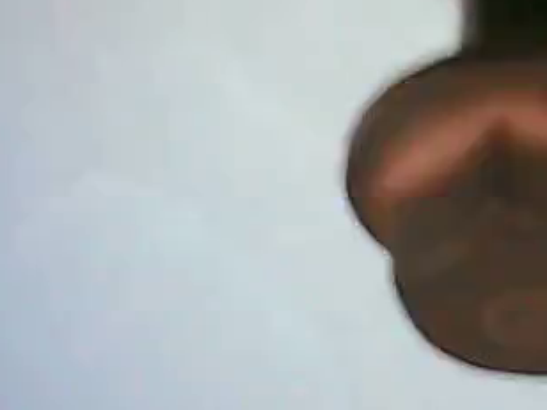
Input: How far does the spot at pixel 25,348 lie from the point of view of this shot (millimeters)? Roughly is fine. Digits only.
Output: 245
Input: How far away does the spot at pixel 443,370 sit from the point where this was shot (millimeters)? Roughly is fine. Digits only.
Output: 260
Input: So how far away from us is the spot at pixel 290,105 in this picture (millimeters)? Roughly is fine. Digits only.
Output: 238
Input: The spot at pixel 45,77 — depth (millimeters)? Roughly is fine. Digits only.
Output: 230
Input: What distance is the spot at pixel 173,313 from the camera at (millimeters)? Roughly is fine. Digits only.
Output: 248
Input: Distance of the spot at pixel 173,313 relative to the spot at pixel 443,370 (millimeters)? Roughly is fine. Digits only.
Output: 88
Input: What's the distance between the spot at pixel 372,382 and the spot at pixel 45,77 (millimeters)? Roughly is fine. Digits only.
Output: 136
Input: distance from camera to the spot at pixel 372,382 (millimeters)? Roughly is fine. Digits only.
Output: 259
